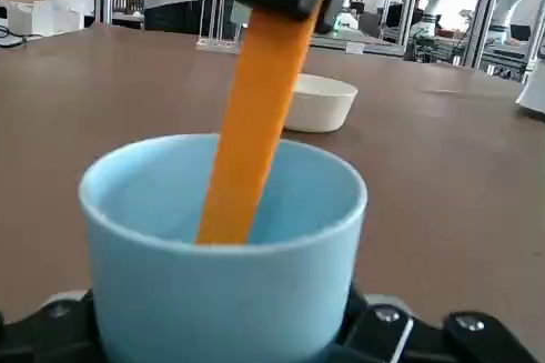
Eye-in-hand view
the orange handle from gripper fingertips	2.7 inches
